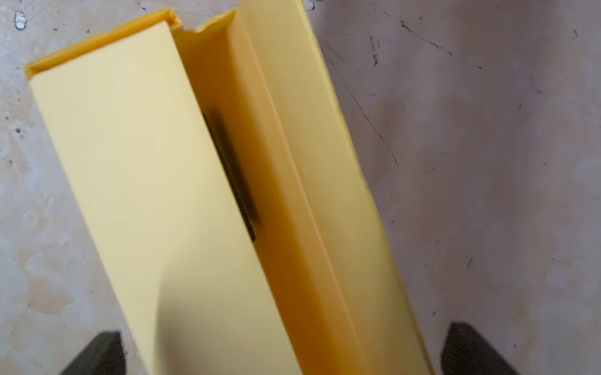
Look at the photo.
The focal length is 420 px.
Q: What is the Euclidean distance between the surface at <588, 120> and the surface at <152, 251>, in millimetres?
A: The distance is about 276 mm.
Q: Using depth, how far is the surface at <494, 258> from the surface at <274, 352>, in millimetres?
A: My estimate is 188 mm.
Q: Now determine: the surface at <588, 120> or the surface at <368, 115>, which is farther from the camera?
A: That would be the surface at <588, 120>.
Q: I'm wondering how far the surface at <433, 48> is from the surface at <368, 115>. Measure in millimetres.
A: ~54 mm
